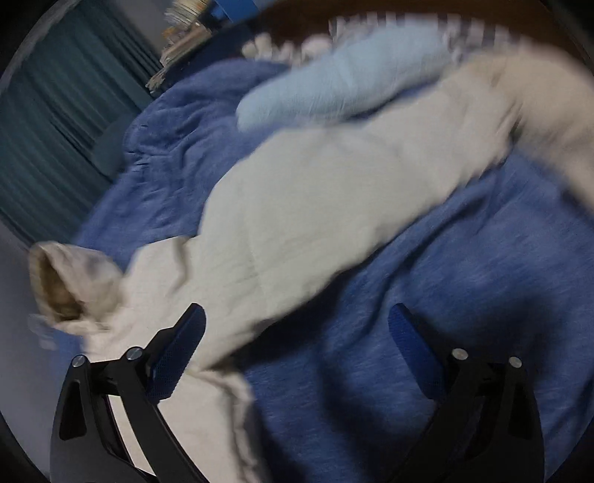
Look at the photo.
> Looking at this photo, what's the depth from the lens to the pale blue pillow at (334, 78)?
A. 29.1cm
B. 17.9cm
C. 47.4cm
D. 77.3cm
A
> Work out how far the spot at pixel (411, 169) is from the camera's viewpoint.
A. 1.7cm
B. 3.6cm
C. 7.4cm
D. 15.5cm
D
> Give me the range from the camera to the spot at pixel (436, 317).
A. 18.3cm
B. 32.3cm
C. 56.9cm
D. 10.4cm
D
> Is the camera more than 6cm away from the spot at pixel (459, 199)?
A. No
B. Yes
B
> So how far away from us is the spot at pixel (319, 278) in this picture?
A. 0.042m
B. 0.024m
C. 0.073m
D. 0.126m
D
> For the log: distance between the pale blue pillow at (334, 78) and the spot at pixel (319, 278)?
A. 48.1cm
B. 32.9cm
B
